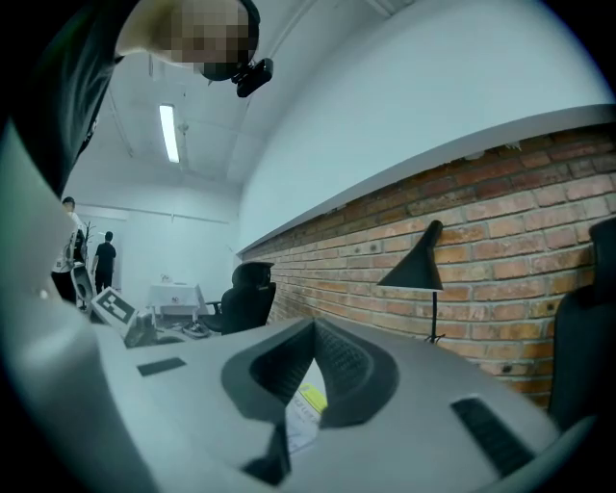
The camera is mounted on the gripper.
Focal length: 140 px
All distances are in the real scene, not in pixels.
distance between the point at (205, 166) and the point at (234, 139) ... 114 centimetres
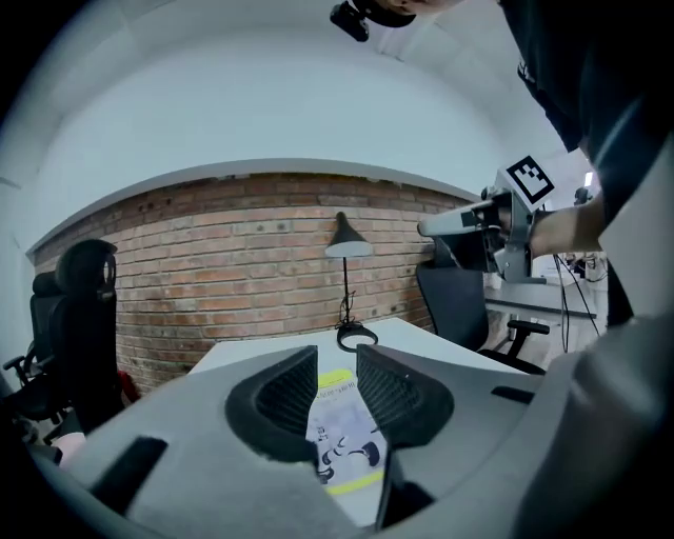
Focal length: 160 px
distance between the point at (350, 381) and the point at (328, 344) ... 21 centimetres
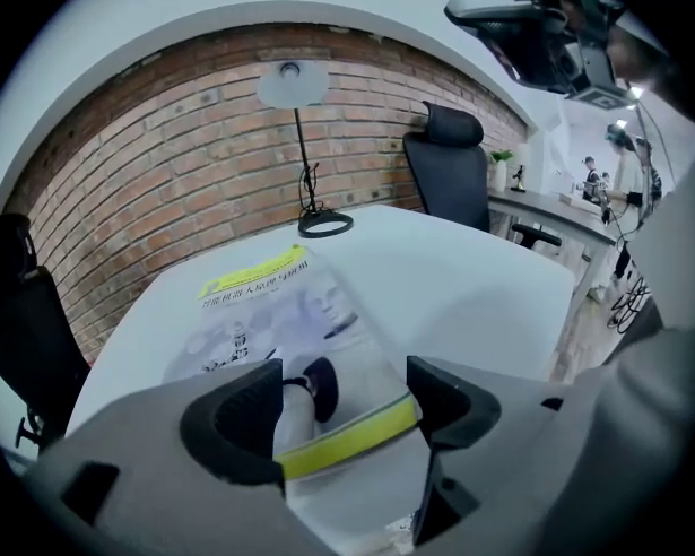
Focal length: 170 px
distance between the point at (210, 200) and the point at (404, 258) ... 55 centimetres
